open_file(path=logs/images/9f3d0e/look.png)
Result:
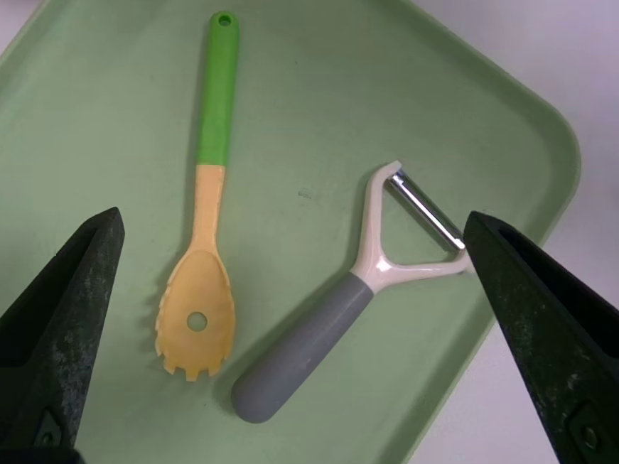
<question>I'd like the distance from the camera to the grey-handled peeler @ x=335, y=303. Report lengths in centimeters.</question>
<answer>21.8 cm.</answer>
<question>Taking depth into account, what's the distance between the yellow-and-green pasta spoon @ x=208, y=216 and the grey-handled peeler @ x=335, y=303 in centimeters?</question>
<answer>7.2 cm.</answer>
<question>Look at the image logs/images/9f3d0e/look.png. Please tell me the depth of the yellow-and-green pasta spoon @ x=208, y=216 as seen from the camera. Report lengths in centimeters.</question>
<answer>21.2 cm.</answer>
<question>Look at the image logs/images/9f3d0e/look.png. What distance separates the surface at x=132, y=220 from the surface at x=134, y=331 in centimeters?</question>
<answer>5.5 cm.</answer>
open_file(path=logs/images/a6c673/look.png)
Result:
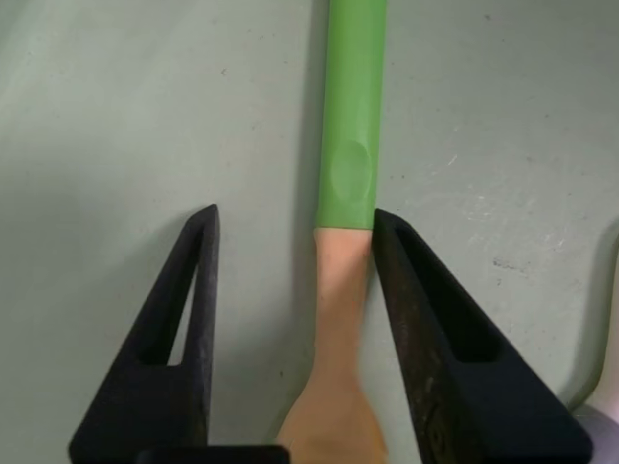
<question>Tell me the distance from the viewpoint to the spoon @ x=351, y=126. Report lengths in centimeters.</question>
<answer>11.7 cm.</answer>
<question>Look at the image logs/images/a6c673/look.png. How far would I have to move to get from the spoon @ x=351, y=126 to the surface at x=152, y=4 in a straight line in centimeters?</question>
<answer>6.5 cm.</answer>
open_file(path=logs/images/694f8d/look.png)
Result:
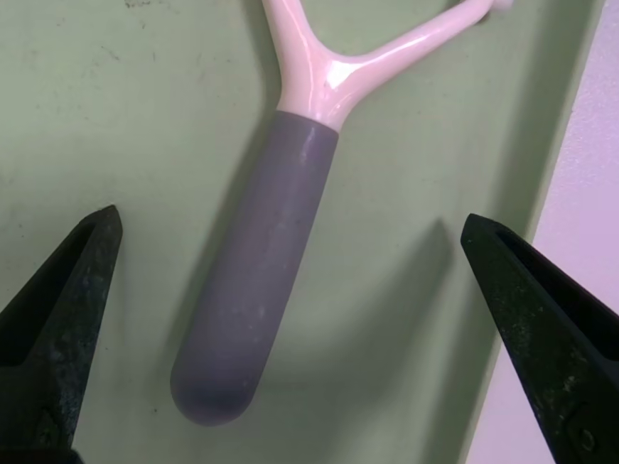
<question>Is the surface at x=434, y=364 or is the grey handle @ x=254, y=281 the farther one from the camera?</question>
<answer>The surface at x=434, y=364.</answer>
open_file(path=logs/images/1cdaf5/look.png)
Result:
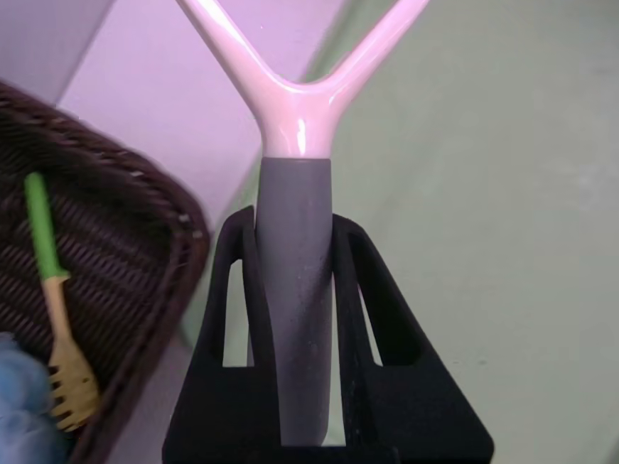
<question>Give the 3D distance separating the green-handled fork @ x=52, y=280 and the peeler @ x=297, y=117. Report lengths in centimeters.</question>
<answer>26.1 cm.</answer>
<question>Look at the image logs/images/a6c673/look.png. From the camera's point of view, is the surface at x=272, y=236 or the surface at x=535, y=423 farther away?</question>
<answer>The surface at x=272, y=236.</answer>
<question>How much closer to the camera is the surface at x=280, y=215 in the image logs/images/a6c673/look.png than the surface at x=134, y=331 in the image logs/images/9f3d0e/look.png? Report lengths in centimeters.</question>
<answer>8.6 cm.</answer>
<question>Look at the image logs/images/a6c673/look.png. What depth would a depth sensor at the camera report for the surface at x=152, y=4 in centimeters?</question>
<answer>12.3 cm.</answer>
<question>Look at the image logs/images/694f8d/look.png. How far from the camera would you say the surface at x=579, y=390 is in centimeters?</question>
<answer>8.3 cm.</answer>
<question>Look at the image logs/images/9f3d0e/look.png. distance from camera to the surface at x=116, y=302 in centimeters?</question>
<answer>21.4 cm.</answer>
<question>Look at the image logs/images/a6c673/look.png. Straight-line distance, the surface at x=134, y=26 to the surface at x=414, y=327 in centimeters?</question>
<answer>10.7 cm.</answer>
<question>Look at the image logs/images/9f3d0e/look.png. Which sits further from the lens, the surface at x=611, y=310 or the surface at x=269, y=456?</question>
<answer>The surface at x=269, y=456.</answer>
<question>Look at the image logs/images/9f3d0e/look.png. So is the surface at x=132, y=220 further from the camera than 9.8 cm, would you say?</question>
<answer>Yes.</answer>
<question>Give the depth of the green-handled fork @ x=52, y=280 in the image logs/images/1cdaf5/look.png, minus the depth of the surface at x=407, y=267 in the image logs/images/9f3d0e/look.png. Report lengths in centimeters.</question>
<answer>6.4 cm.</answer>
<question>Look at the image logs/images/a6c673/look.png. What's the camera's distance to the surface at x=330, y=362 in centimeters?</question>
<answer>12.0 cm.</answer>
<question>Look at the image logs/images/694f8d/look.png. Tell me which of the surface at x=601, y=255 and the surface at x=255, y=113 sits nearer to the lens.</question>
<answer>The surface at x=255, y=113.</answer>
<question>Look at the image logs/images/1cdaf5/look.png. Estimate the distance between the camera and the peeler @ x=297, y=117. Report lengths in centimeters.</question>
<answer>10.7 cm.</answer>
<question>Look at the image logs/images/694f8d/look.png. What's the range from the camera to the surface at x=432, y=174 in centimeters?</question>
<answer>13.6 cm.</answer>
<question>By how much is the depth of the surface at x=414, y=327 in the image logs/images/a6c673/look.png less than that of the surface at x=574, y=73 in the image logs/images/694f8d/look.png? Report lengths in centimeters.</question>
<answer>3.0 cm.</answer>
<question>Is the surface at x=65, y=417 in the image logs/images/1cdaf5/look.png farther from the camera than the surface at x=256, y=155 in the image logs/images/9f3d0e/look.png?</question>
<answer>Yes.</answer>
